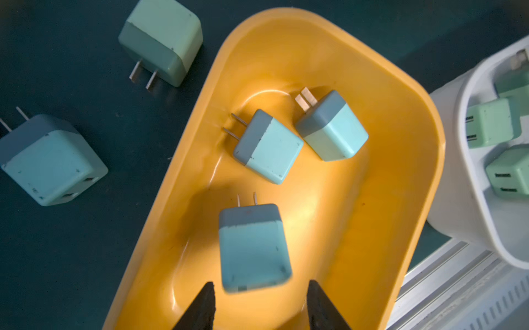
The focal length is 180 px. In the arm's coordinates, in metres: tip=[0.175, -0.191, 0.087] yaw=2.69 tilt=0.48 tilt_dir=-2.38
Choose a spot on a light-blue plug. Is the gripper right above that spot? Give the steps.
Light-blue plug: pixel (252, 245)
Where the gripper would land: (261, 277)
Offset right in the image ≈ -0.003 m
Offset up in the image ≈ 0.013 m
Image right, in the arm's axes = (cos(yaw), sin(yaw)) = (cos(2.69), sin(2.69)) = (-0.900, 0.436)
Image up, in the arm's axes = (-sin(yaw), cos(yaw)) = (-0.436, -0.900)
Move = offset right × image right + offset up × image up = -0.003 × (-0.900, 0.436) + 0.013 × (-0.436, -0.900) = (-0.003, -0.013) m
New position = tip + move = (0.175, -0.191) + (-0.003, -0.013) = (0.172, -0.204) m
Distance to move = √((-0.003)² + (-0.013)²) = 0.013 m
Lined up (within 0.02 m)? 0.013 < 0.02, so yes
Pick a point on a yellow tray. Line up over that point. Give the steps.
Yellow tray: pixel (401, 143)
Where the gripper would land: (261, 277)
Offset right in the image ≈ 0.118 m
Offset up in the image ≈ 0.071 m
Image right, in the arm's axes = (cos(yaw), sin(yaw)) = (cos(2.69), sin(2.69)) = (-0.900, 0.436)
Image up, in the arm's axes = (-sin(yaw), cos(yaw)) = (-0.436, -0.900)
Move = offset right × image right + offset up × image up = 0.118 × (-0.900, 0.436) + 0.071 × (-0.436, -0.900) = (-0.137, -0.012) m
New position = tip + move = (0.175, -0.191) + (-0.137, -0.012) = (0.038, -0.203) m
Distance to move = √((-0.137)² + (-0.012)²) = 0.138 m
Lined up to begin with (within 0.02 m)? 0.138 ≥ 0.02, so no
